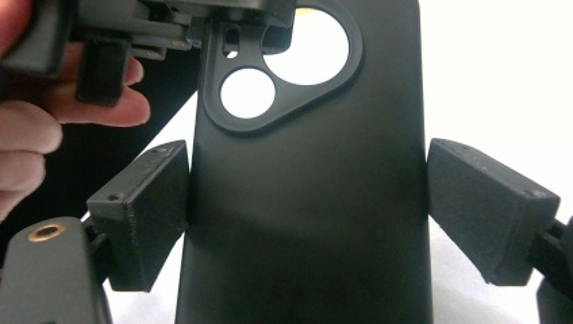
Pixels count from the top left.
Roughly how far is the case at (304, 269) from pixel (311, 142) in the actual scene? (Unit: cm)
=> 3.6
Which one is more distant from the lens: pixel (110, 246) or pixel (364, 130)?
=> pixel (364, 130)
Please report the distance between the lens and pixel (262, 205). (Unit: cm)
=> 8.3
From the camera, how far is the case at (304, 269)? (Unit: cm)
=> 8.1
